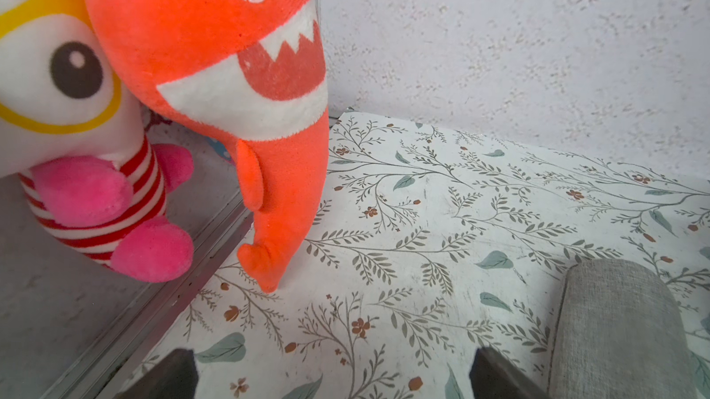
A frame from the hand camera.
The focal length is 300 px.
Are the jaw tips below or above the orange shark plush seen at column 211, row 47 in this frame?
below
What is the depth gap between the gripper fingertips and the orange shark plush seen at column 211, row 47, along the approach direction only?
6.7 cm
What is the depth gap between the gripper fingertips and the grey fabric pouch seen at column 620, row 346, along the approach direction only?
5.1 cm
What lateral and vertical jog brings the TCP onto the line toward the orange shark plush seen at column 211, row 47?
left by 5.1 cm, then up by 8.3 cm
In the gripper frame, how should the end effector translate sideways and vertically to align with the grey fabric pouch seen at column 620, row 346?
right by 16.0 cm, then down by 6.0 cm
